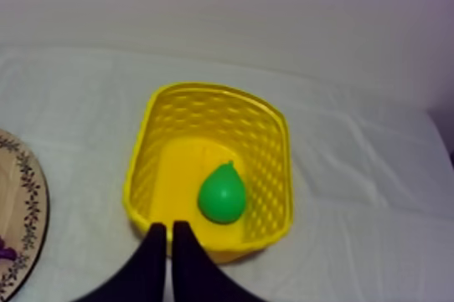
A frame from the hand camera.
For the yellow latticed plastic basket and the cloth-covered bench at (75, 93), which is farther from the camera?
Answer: the cloth-covered bench
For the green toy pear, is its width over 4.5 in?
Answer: no
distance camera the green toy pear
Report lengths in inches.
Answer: 15.6 in
